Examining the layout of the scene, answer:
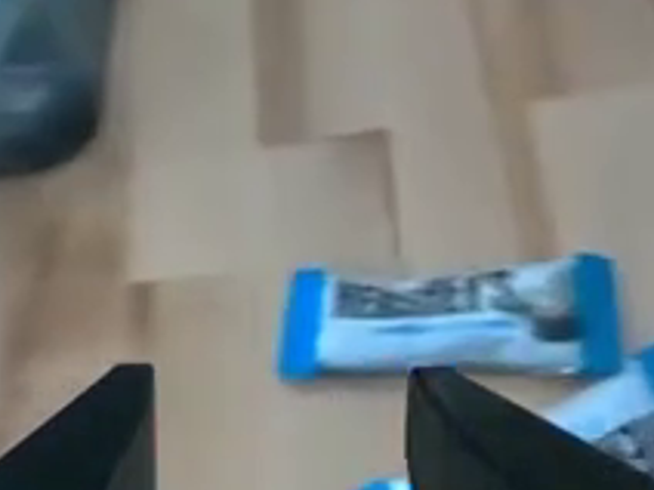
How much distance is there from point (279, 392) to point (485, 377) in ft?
0.191

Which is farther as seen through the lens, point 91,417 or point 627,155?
point 627,155

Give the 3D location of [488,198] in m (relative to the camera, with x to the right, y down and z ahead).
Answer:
(0.047, -0.014, 0.309)

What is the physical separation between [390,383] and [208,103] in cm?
12.2

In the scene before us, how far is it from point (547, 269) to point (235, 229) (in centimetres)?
9.8

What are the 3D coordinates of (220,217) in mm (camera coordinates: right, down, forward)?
(-36, -9, 324)

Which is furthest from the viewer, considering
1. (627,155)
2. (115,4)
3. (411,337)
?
(115,4)

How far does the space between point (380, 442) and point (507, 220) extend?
76mm

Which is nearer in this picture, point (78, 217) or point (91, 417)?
point (91, 417)

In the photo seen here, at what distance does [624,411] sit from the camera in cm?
26.3

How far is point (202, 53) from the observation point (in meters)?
0.359

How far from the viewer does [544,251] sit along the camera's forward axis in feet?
0.978

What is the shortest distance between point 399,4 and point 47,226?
14.4 cm

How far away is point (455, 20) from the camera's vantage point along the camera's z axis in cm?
34.4

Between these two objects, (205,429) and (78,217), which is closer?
(205,429)

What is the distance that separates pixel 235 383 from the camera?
0.970 ft

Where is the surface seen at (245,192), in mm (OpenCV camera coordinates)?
(-28, -17, 327)

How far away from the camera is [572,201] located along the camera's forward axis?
0.304m

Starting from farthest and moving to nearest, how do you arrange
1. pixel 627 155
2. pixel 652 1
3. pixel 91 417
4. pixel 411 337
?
pixel 652 1 > pixel 627 155 > pixel 411 337 > pixel 91 417

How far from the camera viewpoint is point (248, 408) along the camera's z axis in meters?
0.291

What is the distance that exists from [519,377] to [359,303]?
0.048 m

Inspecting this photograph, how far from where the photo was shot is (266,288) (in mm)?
309

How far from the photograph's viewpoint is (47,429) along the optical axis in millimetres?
85
